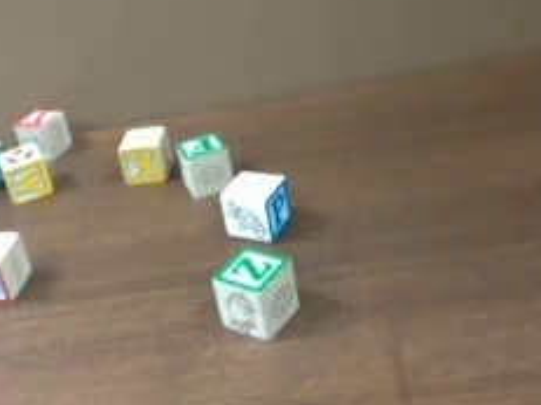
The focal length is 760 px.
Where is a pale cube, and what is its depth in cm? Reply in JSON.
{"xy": [254, 282], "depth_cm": 37.4}
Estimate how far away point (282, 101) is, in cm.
63.2
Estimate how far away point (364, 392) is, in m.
0.336
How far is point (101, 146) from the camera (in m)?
0.620
